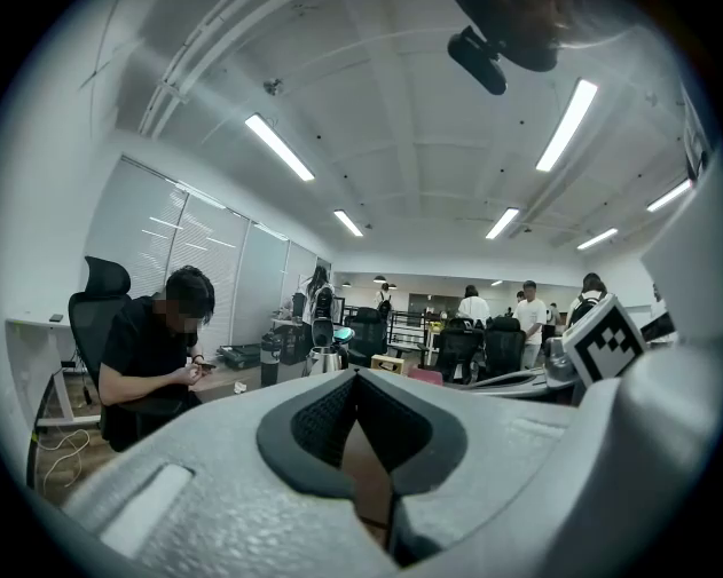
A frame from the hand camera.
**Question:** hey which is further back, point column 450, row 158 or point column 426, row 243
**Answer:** Point column 426, row 243.

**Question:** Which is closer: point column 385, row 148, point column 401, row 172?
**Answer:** Point column 385, row 148.

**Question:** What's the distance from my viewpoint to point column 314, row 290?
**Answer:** 2.29 m.

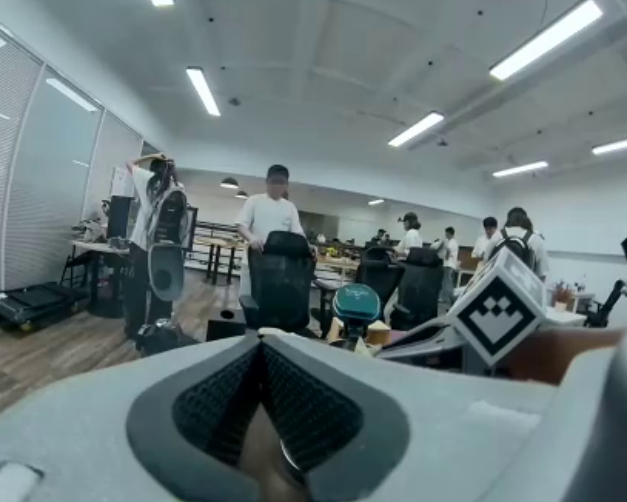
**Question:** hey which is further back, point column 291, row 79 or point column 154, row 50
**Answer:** Point column 291, row 79.

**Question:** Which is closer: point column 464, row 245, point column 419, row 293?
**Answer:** Point column 419, row 293.

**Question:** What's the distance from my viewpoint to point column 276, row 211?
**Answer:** 1.90 m.

